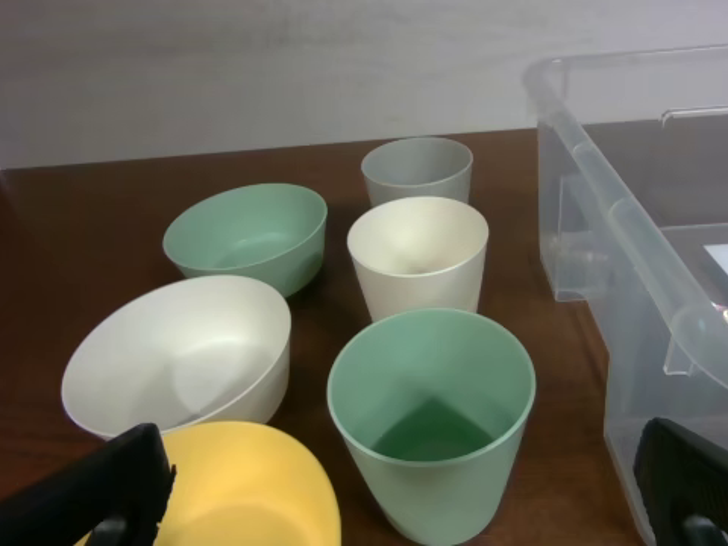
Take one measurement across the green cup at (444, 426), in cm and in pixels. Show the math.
Real size ~ 7.3 cm
Edges: (328, 388), (517, 451)
Size in pixels = sqrt((517 - 328)**2 + (451 - 388)**2) = 199 px
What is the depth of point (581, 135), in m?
0.212
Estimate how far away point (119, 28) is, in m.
0.528
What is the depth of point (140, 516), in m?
0.085
